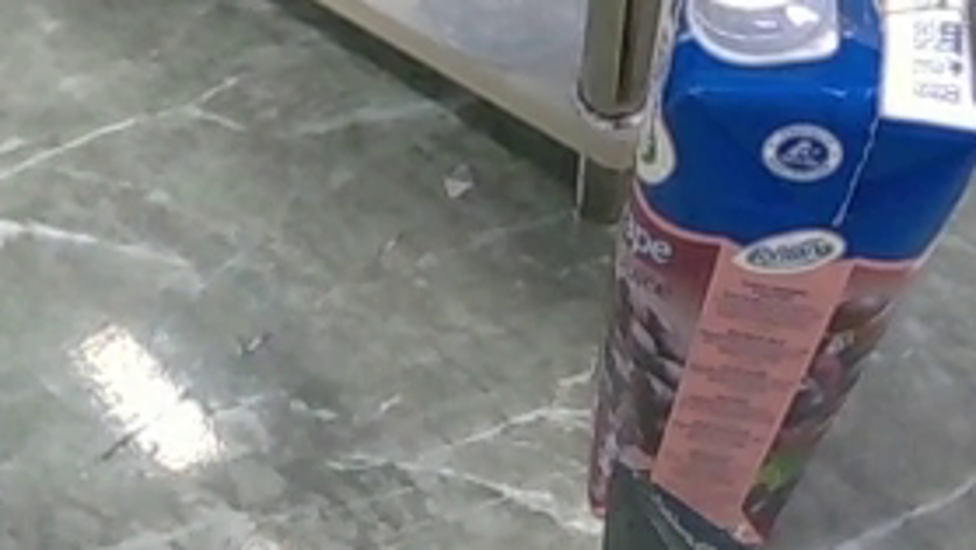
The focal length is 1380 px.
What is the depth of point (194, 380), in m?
0.523
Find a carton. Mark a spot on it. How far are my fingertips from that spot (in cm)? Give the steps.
Where the fingertips would meet: at (287, 507), depth ≈ 14.9 cm
Carton: at (785, 222), depth ≈ 30.7 cm
Forward = object depth − fingertip depth = 30.7 − 14.9 = 15.8 cm
Right of the fingertips ≈ 10.5 cm
Down from the fingertips ≈ -4.4 cm
Distance = √(forward² + right² + down²) = √(15.8² + 10.5² + (-4.4)²) = 19.5 cm
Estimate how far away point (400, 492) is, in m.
0.493
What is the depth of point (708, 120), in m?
0.292
